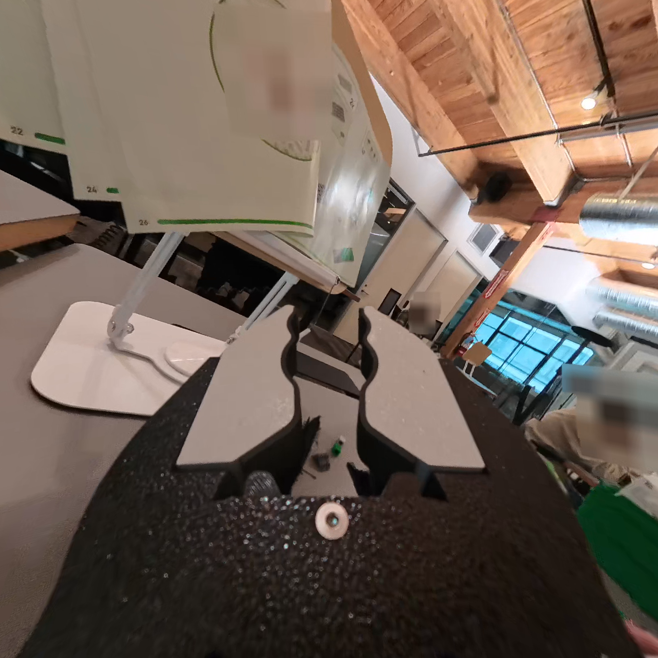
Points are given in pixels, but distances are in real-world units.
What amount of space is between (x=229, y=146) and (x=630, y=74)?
3735mm

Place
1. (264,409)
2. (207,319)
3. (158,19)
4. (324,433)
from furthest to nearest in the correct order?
1. (207,319)
2. (324,433)
3. (158,19)
4. (264,409)

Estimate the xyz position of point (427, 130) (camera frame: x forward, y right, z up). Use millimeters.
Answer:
(3710, 1324, 2674)

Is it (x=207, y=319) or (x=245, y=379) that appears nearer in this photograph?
(x=245, y=379)

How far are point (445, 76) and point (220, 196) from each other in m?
4.395

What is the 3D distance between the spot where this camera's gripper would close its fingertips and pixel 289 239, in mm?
142

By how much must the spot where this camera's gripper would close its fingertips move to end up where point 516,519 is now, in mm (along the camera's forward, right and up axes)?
(-91, 36, -46)

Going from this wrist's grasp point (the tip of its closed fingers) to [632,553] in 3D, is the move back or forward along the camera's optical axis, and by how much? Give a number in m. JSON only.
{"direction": "forward", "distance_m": 0.335}

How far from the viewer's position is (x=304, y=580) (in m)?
0.043

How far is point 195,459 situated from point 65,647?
0.029m

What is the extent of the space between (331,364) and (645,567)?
63.8 centimetres

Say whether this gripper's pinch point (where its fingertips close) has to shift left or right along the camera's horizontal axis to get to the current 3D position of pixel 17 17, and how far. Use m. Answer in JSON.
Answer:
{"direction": "left", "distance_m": 0.131}

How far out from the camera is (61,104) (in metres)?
0.124

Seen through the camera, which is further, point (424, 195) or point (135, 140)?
point (424, 195)

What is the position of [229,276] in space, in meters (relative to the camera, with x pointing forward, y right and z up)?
(1.655, -0.595, 0.315)

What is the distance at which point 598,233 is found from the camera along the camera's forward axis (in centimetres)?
271.1

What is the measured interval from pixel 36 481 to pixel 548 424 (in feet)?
8.332

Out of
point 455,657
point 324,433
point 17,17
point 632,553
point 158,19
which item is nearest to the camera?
point 455,657

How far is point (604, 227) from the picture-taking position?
2.588m

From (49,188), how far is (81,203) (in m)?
0.132

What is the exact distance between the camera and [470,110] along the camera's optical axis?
134.48 inches

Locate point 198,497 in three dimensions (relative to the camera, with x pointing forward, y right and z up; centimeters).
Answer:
(5.6, -2.6, -3.4)

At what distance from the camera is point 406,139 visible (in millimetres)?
3763

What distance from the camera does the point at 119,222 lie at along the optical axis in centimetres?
155.1

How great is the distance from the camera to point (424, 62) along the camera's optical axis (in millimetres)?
3188

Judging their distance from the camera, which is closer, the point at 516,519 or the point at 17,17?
the point at 516,519

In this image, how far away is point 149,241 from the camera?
10.572ft
